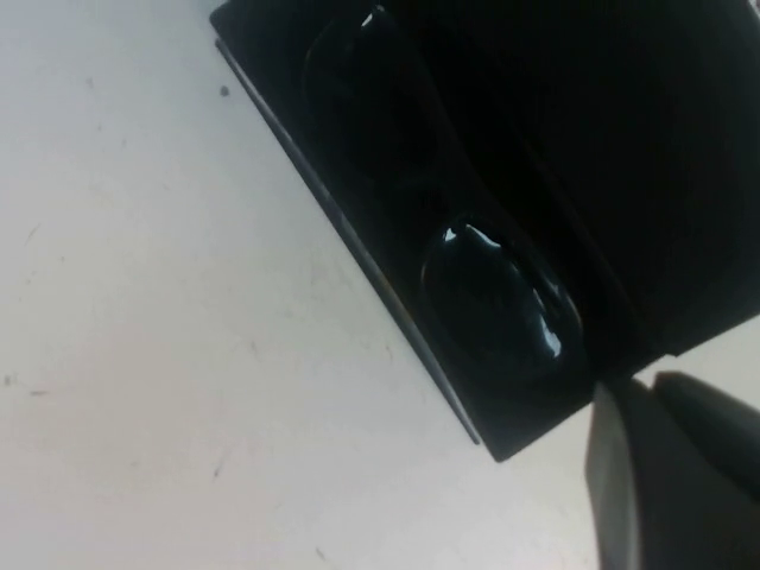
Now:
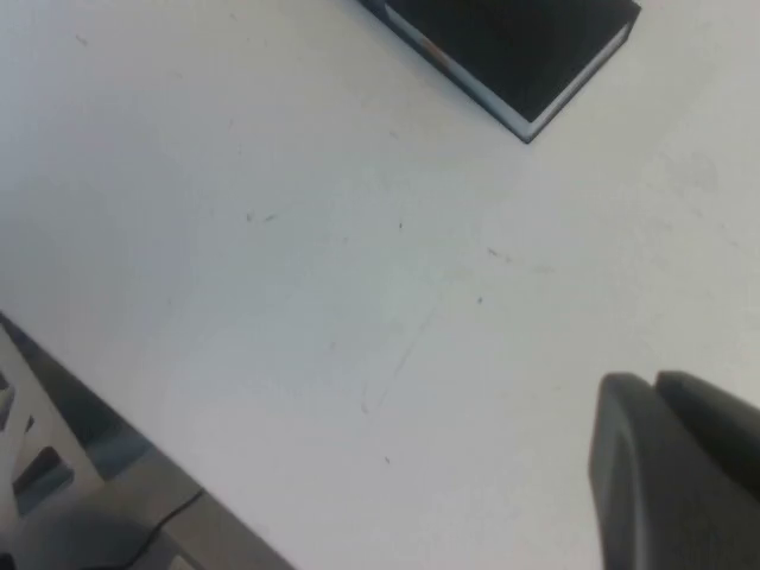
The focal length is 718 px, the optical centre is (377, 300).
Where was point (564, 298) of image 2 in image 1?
out of view
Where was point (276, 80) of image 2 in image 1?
[118, 197]
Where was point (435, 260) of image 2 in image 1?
[247, 527]
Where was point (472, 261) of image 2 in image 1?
[293, 545]
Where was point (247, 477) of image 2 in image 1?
out of view
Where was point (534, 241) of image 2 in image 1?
[380, 549]
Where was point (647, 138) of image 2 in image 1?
[557, 472]
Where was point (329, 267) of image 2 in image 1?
[100, 486]
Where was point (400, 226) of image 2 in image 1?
[218, 465]
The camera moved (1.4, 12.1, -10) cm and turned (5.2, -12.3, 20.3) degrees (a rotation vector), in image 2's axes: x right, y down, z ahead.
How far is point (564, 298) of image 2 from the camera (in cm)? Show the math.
Match in image 1: out of view, so can't triangulate
Depth ≈ 33.3 cm
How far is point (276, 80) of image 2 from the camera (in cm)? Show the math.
Match in image 1: (118, 197)
Lens distortion: small
With the camera's turn undone = (118, 197) rotated by (-5.2, 12.3, -20.3) degrees = (273, 330)
Disparity in y = 330 - 80 = 250 px
Pixels from centre = 330 - 300 = 30 px
Depth = (focal length × move down - pixels from centre × move ahead) / disparity = (718 × 12.1 - 30 × (-10)) / 250 = (8687.8 - (-300)) / 250 = 8987.8 / 250 = 36.0 cm
